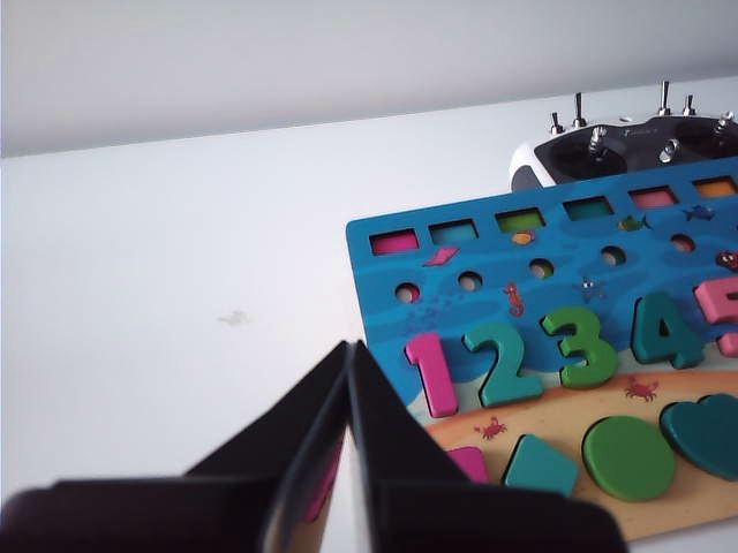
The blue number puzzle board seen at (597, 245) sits 27.8 cm from the camera.
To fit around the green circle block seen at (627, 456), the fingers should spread 3.5 cm.
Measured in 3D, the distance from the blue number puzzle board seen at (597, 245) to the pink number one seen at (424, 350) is 11.4 cm.
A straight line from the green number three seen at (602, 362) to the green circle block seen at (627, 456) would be 4.1 cm long.
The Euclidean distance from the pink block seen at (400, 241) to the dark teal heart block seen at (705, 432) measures 16.5 cm.
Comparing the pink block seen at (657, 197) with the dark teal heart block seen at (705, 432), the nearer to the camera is the dark teal heart block.
